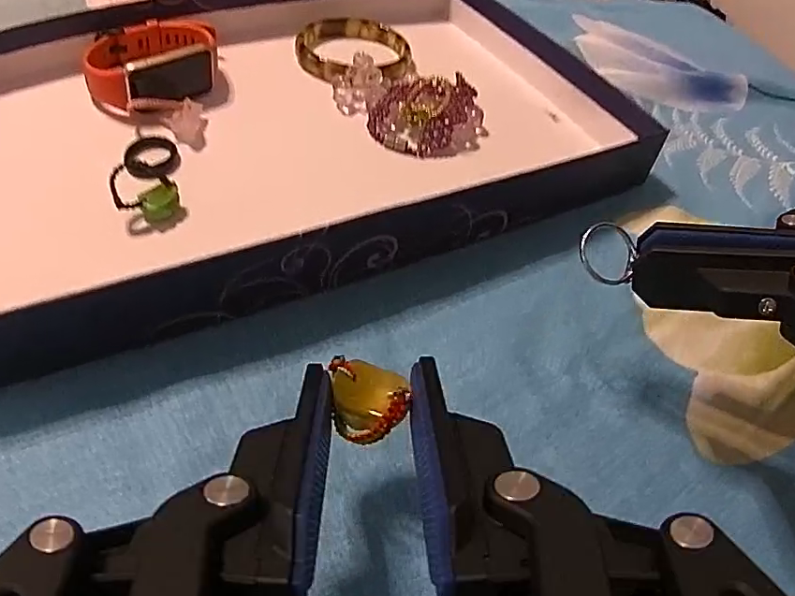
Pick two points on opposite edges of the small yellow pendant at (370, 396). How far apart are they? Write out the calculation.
Actual size: about 1.8 cm
Edges: (367, 362), (376, 442)
Apparent size = sqrt((376 - 367)^2 + (442 - 362)^2) = 81 px
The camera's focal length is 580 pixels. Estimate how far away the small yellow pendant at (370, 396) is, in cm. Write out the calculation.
Distance = focal length * actual size / apparent size = 580 * 1.8 / 81 = 12.9 cm
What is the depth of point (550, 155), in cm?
26.2
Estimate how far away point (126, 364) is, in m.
0.16
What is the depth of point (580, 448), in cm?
15.7
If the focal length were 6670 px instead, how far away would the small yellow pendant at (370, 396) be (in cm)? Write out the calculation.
Distance = focal length * actual size / apparent size = 6670 * 1.8 / 81 = 148.2 cm
